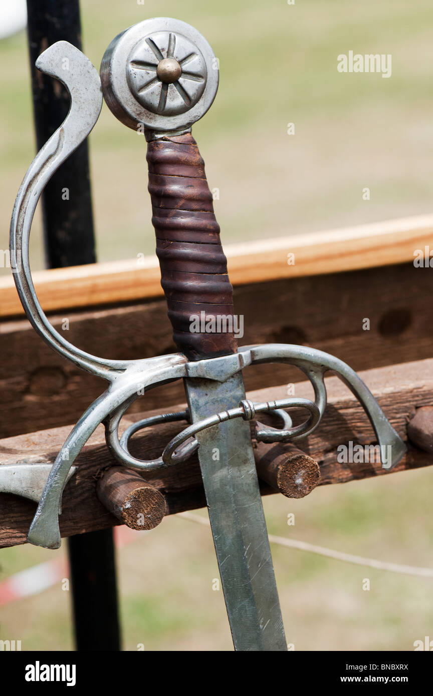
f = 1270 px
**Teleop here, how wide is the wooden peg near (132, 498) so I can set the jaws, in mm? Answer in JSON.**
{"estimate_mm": 21}

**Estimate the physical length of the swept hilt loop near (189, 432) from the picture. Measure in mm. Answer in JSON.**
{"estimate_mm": 96}

